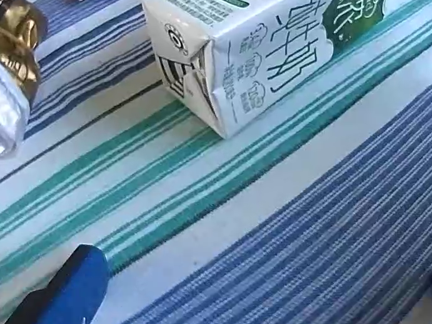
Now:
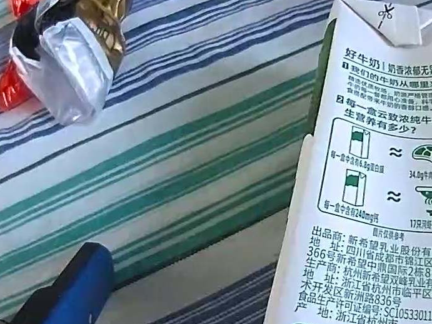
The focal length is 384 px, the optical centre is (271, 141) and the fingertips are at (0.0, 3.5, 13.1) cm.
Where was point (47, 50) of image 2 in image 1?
out of view
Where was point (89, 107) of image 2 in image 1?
[9, 140]
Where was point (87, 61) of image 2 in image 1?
[2, 95]
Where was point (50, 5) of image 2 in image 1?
out of view
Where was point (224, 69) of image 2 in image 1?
[136, 83]
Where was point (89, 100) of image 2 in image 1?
[8, 133]
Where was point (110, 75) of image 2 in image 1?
[26, 105]
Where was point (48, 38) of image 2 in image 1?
out of view
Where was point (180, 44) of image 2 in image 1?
[93, 63]
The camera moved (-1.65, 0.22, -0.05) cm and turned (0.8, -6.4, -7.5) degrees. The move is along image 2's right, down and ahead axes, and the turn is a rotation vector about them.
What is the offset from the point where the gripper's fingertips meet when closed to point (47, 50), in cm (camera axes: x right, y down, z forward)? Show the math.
Match in image 1: out of view, so can't triangulate
Estimated depth ≈ 12.5 cm
Right of the camera ≈ -8.5 cm
Down from the camera ≈ -3.4 cm
Offset = (right, down, depth) − fingertips = (-8.5, -3.4, 12.5) − (0.0, 3.5, 13.1) = (-8.5, -6.9, -0.6) cm
Would closing now pinch that exact spot? no
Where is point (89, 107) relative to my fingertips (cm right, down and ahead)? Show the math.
Match in image 1: (9, 140)
Lens distortion: too large to triangulate
Estimated depth ≈ 13.8 cm
Right of the camera ≈ -7.1 cm
Down from the camera ≈ -1.3 cm
Offset = (right, down, depth) − fingertips = (-7.1, -1.3, 13.8) − (0.0, 3.5, 13.1) = (-7.1, -4.8, 0.7) cm
Would closing now pinch that exact spot? no
